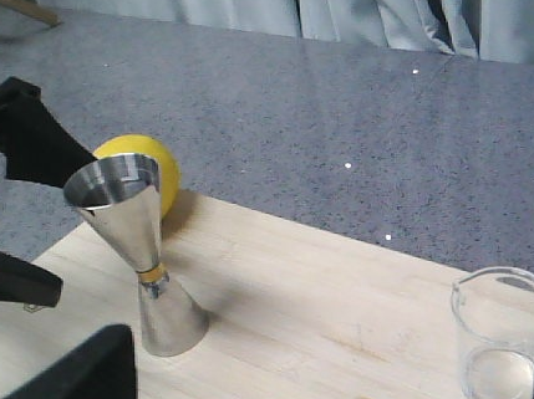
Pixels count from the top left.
Question: Camera-to-jigger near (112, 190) range in cm? Round it.
Answer: Approximately 31 cm.

Question: Should the jaws be shifted right to match up with the jigger?
Answer: No.

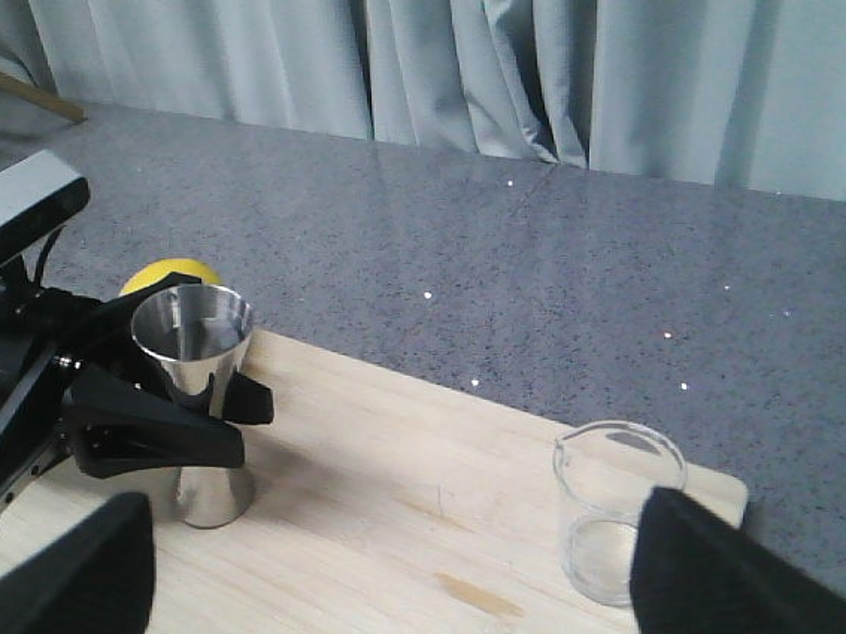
Question: Camera-to-jigger range in cm? Round it.
Answer: Approximately 30 cm.

Question: Should the jaws be shifted right to match up with the jigger?
Answer: No.

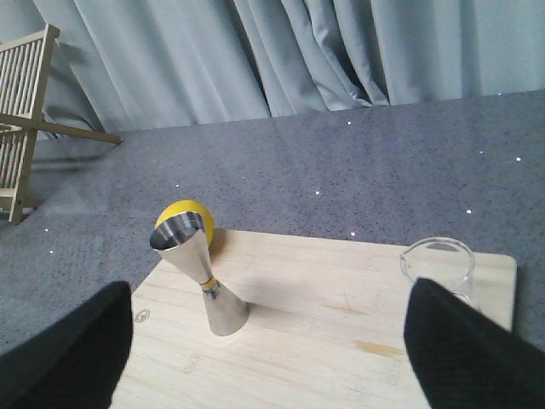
Question: Camera-to-jigger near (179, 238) range in cm? Round it.
Answer: Approximately 35 cm.

Question: Should the jaws be shifted right to match up with the jigger?
Answer: No.

